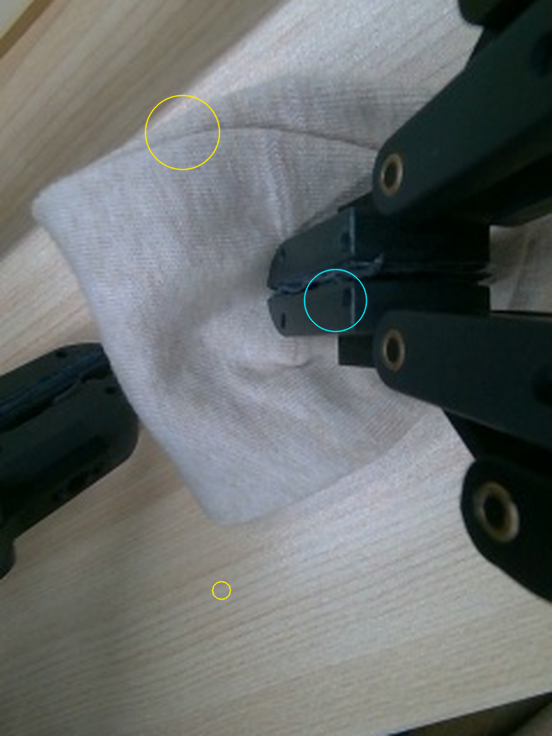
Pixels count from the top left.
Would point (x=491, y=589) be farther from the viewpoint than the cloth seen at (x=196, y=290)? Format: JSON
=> {"result": true}
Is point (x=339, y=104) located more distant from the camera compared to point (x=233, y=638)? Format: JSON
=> {"result": false}
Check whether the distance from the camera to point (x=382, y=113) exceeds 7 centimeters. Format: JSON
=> {"result": true}
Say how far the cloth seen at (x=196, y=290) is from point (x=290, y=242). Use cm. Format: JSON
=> {"result_cm": 2.0}
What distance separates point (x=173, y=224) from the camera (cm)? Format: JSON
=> {"result_cm": 8.4}
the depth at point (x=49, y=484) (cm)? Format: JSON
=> {"result_cm": 10.6}
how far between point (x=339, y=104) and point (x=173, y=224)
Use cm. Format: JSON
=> {"result_cm": 4.2}
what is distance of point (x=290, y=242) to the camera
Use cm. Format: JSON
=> {"result_cm": 8.1}
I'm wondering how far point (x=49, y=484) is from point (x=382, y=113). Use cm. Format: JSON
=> {"result_cm": 10.3}
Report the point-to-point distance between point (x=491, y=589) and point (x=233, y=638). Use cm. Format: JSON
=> {"result_cm": 7.2}
